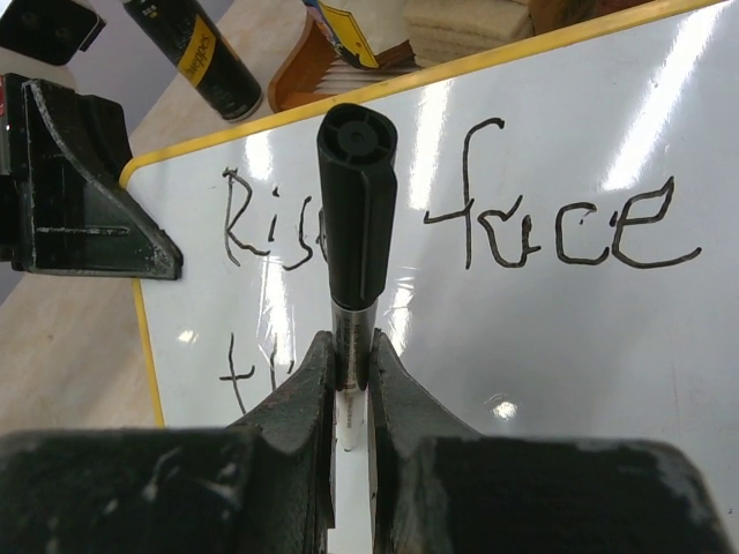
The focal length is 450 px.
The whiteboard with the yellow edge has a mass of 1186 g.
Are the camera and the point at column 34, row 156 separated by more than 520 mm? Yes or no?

No.

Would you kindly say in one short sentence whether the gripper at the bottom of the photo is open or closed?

The gripper is closed around a marker.

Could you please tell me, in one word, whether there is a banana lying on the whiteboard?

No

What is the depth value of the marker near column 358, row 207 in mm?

74 mm.

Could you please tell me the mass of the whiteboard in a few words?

1186 g

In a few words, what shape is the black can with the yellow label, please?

A cylinder

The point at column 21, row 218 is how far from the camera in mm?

232 mm.

